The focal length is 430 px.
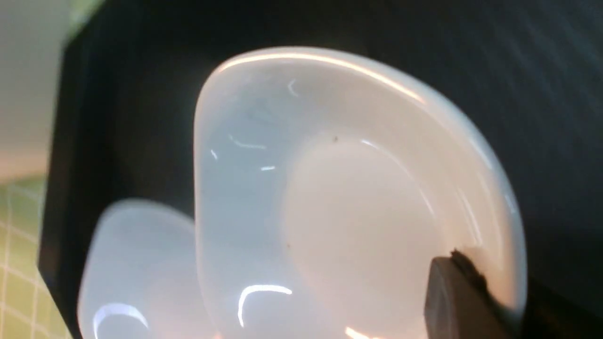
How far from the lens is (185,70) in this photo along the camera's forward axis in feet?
0.93

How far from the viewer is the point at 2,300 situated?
0.40 metres

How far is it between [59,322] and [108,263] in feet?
0.41

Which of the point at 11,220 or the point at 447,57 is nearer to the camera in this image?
the point at 447,57

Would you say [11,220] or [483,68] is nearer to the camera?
[483,68]

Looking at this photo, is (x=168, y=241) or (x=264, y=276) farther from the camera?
(x=168, y=241)

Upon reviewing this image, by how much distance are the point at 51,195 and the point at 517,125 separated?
305 mm

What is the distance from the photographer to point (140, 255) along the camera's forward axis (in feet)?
0.92

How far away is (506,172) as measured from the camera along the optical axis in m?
0.19

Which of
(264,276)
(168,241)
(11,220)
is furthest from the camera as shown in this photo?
(11,220)

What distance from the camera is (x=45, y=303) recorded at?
371mm

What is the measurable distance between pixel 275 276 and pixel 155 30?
205 millimetres

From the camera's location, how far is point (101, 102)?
303 millimetres

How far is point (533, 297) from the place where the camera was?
0.09m

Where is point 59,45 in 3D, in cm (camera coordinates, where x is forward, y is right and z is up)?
(33.3, -19.4, 10.2)

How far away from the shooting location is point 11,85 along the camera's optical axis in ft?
1.00

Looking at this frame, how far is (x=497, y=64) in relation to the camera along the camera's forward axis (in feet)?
0.64

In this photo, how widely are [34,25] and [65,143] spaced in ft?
0.30

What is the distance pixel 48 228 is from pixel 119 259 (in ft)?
0.23

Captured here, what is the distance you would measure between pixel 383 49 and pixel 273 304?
13.7 centimetres

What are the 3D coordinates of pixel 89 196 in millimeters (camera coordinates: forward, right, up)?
(314, -161, -14)

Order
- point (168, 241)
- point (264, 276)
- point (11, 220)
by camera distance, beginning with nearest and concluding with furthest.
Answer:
1. point (264, 276)
2. point (168, 241)
3. point (11, 220)

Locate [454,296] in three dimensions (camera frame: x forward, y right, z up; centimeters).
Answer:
(8.9, 3.0, -2.5)
